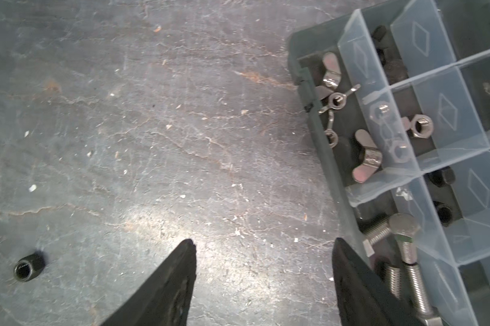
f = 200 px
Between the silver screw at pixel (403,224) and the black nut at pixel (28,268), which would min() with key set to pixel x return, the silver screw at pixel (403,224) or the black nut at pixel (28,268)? The black nut
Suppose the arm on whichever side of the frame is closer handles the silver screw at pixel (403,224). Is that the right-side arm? Yes
